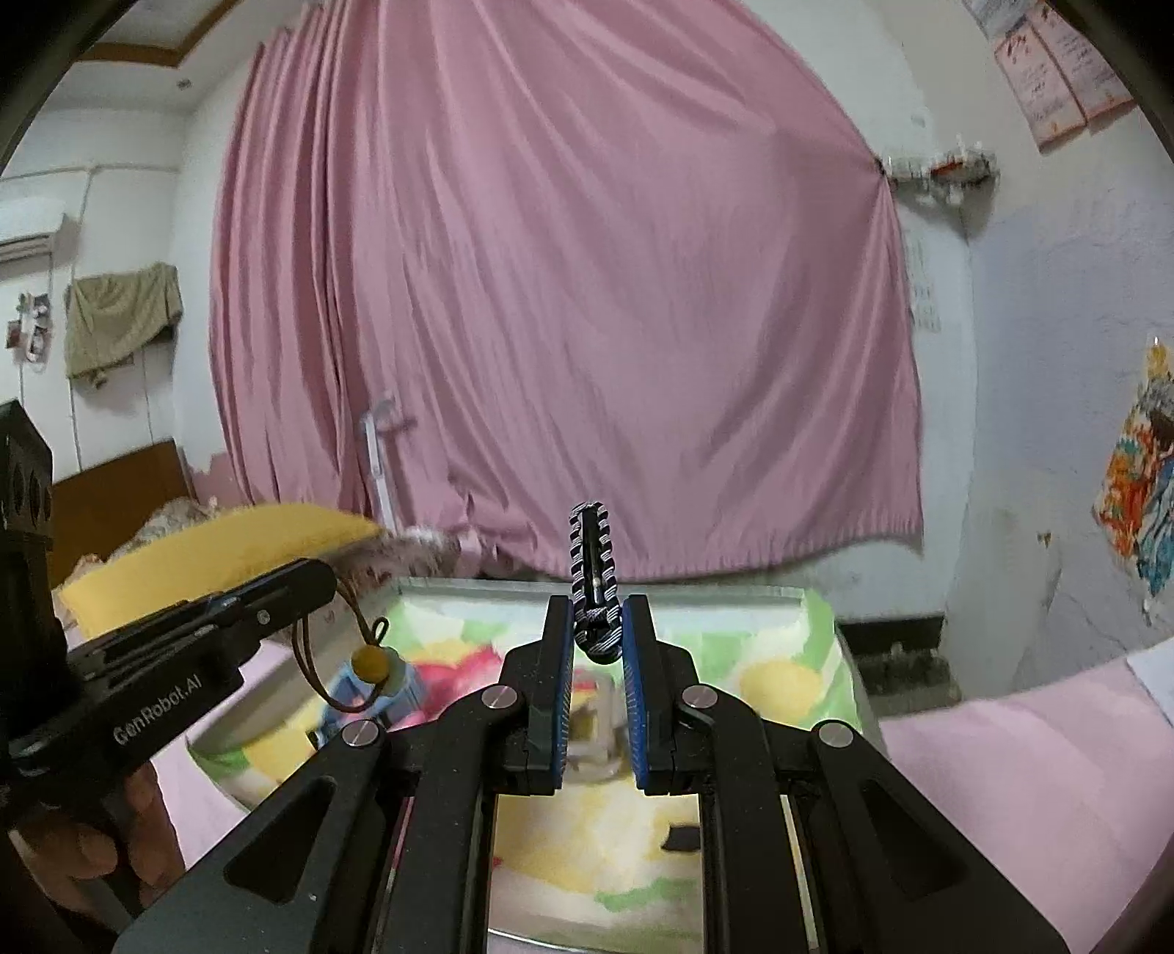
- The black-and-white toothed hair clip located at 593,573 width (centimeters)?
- 1.3 centimeters.
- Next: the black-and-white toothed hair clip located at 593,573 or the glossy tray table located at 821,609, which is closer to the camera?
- The black-and-white toothed hair clip.
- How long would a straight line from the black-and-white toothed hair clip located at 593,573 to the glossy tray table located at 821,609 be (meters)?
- 0.210 meters.
